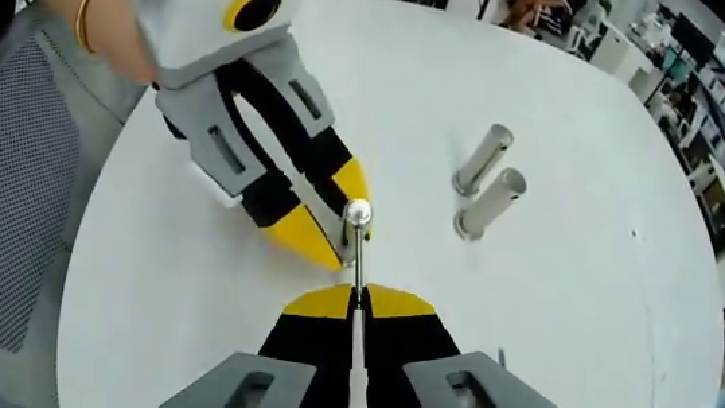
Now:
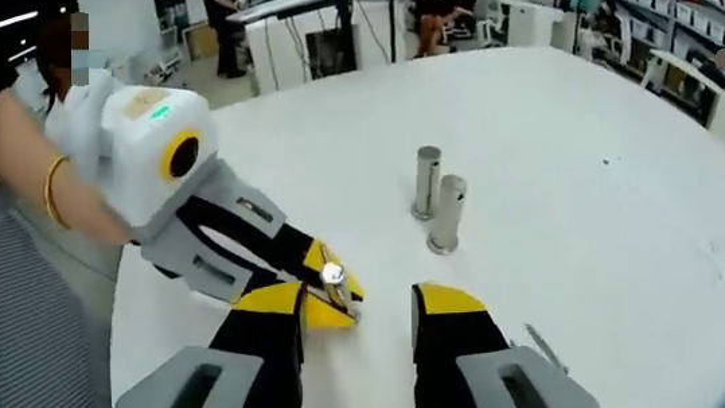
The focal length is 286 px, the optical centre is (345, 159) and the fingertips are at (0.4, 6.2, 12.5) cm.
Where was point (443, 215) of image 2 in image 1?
[485, 202]
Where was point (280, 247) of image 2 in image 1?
[314, 150]
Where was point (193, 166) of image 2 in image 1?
[261, 26]
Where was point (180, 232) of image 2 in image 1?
[210, 92]
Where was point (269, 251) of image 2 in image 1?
[300, 150]
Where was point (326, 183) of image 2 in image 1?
[383, 109]
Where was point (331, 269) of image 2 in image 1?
[360, 206]
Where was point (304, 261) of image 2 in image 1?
[333, 176]
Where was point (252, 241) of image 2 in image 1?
[285, 132]
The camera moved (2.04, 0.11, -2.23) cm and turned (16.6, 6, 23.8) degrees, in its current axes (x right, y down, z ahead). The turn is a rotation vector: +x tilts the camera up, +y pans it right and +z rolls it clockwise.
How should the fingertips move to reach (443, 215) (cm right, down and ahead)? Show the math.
Same point in image 1: (485, 202)
Lens distortion: too large to triangulate
Depth by eye: about 19.0 cm
Right of the camera: about 7.0 cm
Down from the camera: about 3.9 cm
From the fingertips = (right, down, depth) - fingertips = (7.0, 3.9, 19.0) - (0.4, 6.2, 12.5) = (6.6, -2.3, 6.5) cm
Is that point where the fingertips would close? no
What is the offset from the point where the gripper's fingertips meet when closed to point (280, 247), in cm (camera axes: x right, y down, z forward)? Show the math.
Same point in image 1: (314, 150)
Lens distortion: too large to triangulate
Depth by eye: about 16.3 cm
Right of the camera: about -3.9 cm
Down from the camera: about 5.3 cm
From the fingertips = (right, down, depth) - fingertips = (-3.9, 5.3, 16.3) - (0.4, 6.2, 12.5) = (-4.3, -0.9, 3.8) cm
Is that point where the fingertips would close? no
